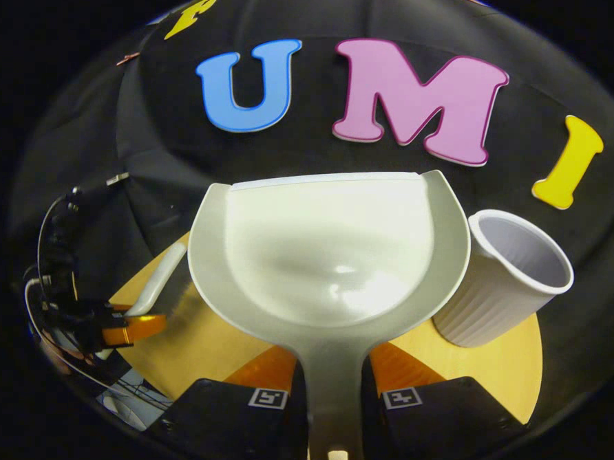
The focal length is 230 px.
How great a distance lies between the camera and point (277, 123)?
0.33m

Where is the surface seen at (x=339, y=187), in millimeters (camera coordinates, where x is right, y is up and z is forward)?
(26, 40, 174)

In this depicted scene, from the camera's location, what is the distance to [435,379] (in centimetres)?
6.4

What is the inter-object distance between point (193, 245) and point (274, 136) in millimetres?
288

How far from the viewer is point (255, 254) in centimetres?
17.0

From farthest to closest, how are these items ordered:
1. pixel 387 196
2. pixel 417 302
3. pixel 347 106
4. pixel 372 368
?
1. pixel 347 106
2. pixel 387 196
3. pixel 417 302
4. pixel 372 368

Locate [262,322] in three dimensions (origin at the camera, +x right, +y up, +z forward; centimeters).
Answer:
(-3.0, -6.7, 12.9)

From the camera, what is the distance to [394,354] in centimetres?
9.5

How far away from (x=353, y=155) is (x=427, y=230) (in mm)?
232

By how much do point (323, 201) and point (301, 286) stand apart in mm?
76

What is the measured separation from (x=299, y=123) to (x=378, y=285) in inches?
11.90

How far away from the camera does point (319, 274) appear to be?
0.16 m

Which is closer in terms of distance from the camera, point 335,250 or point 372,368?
point 372,368

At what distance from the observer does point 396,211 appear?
16.3cm

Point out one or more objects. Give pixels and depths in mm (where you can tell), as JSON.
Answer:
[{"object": "dustpan", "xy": [325, 253], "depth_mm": 163}, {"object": "garbage bin", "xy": [501, 287]}]

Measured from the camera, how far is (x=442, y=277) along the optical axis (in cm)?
12.0

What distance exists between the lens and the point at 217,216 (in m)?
0.18

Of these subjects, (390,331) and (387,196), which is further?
(387,196)
